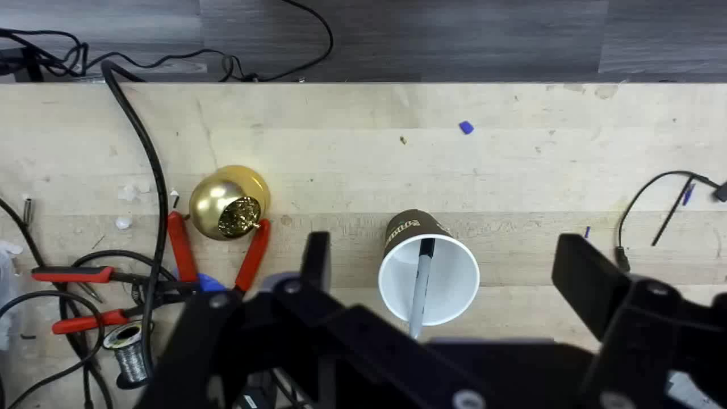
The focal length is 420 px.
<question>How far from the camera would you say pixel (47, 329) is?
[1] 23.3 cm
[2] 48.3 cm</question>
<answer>[2]</answer>
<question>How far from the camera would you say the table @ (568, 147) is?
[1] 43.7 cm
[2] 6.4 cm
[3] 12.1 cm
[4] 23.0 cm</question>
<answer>[1]</answer>
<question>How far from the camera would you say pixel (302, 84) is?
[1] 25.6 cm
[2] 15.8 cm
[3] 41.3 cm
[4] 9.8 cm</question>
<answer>[3]</answer>
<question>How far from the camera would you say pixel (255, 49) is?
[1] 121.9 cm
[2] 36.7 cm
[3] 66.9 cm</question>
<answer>[1]</answer>
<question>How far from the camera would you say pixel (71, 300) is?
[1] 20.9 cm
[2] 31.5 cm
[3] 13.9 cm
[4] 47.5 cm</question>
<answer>[4]</answer>
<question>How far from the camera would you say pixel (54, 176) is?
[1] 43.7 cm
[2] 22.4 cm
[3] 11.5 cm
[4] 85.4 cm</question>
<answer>[1]</answer>
